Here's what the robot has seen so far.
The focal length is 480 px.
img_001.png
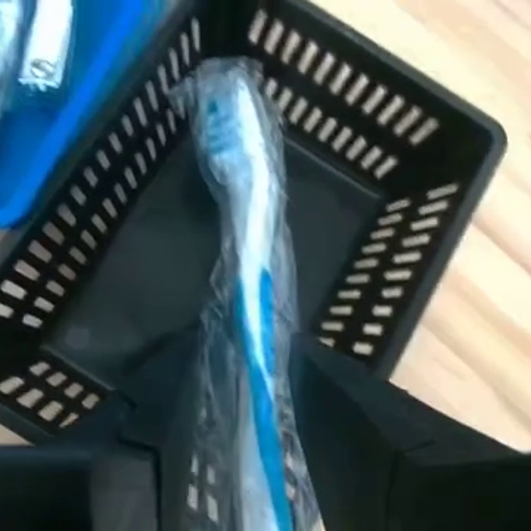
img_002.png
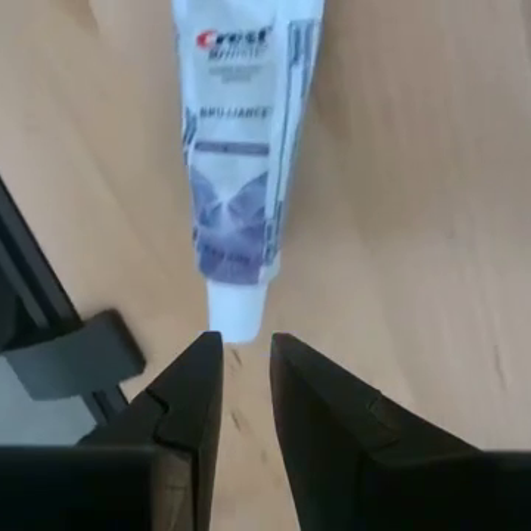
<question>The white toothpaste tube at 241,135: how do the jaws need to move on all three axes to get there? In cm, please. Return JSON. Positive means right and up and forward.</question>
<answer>{"right_cm": -0.3, "up_cm": 4.6, "forward_cm": 2.3}</answer>
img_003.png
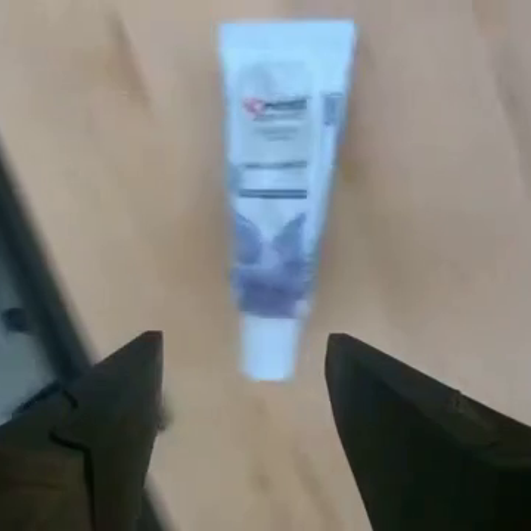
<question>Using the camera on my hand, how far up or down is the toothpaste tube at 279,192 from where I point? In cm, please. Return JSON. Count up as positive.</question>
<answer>{"up_cm": 2.9}</answer>
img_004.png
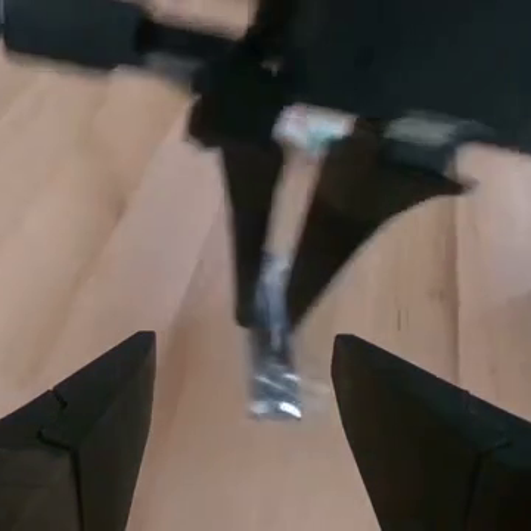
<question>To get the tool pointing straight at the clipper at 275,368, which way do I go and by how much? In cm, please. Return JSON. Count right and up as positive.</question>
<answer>{"right_cm": 1.1, "up_cm": -2.9}</answer>
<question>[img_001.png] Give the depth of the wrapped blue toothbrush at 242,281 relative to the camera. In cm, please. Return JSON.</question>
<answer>{"result_cm": 13.6}</answer>
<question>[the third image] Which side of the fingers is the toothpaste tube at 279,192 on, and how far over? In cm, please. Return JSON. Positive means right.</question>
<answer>{"right_cm": 0.9}</answer>
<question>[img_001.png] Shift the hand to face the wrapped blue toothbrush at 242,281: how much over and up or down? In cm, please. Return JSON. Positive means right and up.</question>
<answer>{"right_cm": -0.1, "up_cm": 0.5}</answer>
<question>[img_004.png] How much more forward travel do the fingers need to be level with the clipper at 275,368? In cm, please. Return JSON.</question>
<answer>{"result_cm": 3.9}</answer>
